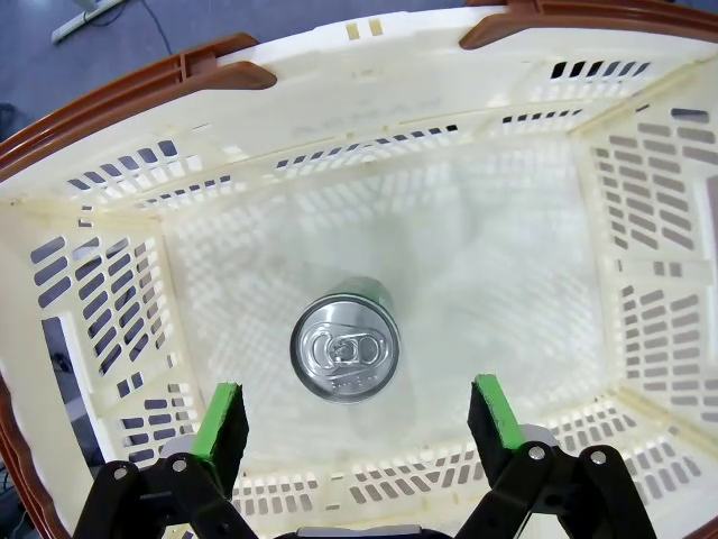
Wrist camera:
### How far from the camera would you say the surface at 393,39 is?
11.5 centimetres.

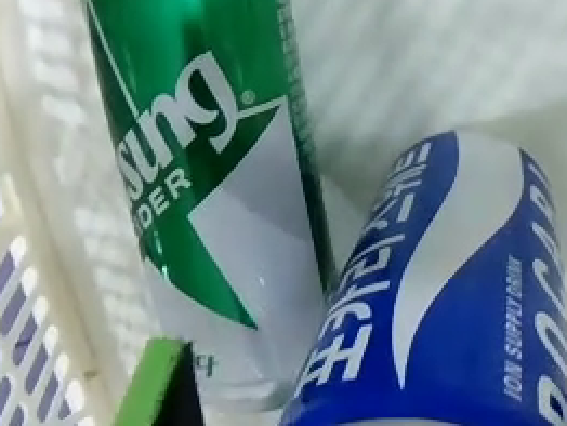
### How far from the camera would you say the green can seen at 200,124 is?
18.0 centimetres.

